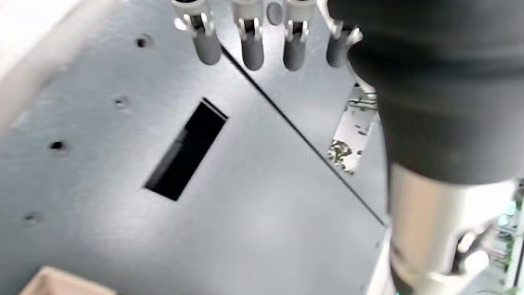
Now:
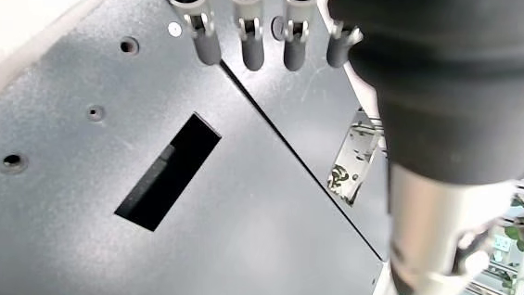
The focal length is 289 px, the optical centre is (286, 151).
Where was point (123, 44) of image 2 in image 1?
[139, 41]
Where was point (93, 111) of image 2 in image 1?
[118, 101]
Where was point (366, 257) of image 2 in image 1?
[369, 223]
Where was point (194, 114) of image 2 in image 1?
[203, 99]
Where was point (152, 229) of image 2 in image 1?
[175, 200]
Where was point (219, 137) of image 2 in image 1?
[226, 118]
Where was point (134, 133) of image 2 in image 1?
[153, 118]
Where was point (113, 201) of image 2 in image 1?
[141, 177]
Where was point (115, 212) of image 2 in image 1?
[144, 186]
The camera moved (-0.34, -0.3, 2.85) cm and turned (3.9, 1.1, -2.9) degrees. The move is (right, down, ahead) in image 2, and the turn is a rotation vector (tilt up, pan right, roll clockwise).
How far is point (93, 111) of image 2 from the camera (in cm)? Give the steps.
In image 1: (118, 101)
Lens distortion: small
Corrected for the turn = (118, 101) rotated by (-3.9, -1.1, 2.9) degrees = (115, 112)
Shift in x = 115 - 93 = 22 px
Pixels from centre = 115 - 286 = -171 px
Depth = (focal length * move right - pixels from centre * move ahead) / shift = (289 * (-0.34) - (-171) * 2.85) / 22 = (-98.26 - (-487.35)) / 22 = 389.09 / 22 = 17.7 cm
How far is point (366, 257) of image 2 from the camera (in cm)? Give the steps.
In image 1: (369, 223)
Lens distortion: small
Corrected for the turn = (369, 223) rotated by (-3.9, -1.1, 2.9) degrees = (360, 248)
Shift in y = 248 - 257 = -9 px, too small to triangulate
Depth: about 48.6 cm
